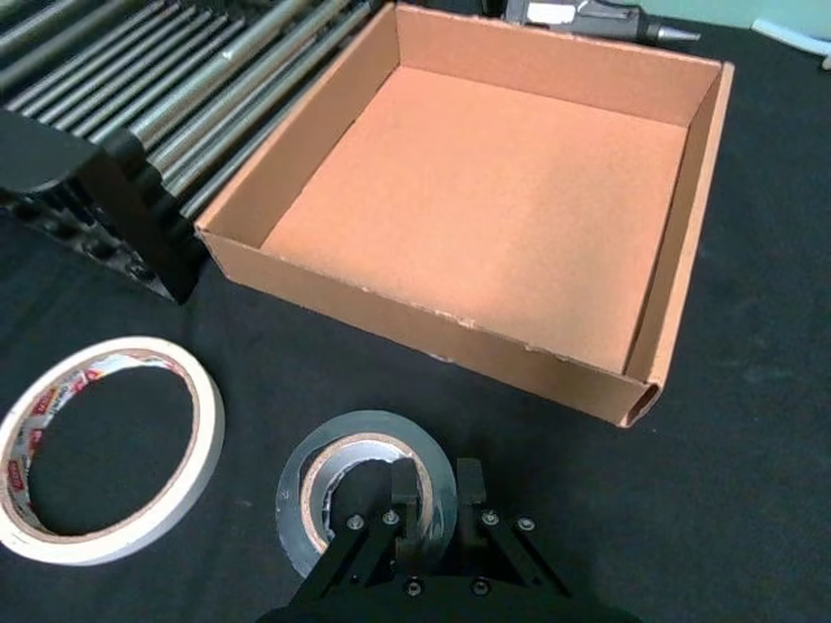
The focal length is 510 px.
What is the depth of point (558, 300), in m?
0.238
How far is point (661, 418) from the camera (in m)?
0.205
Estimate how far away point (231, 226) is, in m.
0.242
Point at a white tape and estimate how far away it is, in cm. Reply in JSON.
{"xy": [24, 535], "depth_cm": 18.6}
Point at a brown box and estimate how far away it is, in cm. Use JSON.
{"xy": [483, 188], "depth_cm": 28.0}
